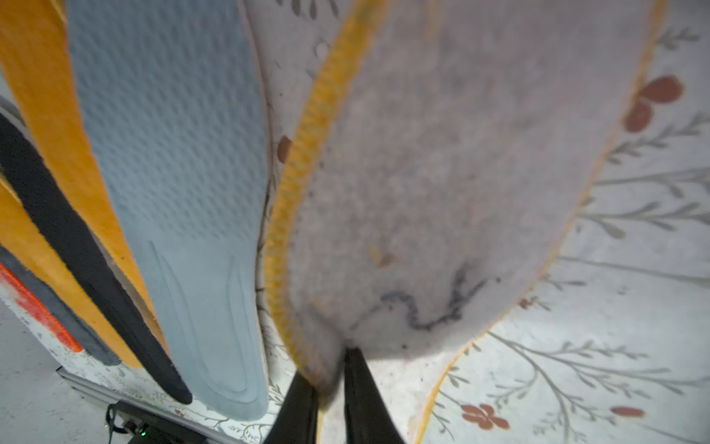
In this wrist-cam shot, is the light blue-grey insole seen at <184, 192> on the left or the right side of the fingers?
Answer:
Easy: left.
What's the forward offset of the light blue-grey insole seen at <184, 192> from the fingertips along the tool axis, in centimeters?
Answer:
Something like 3.7 cm.
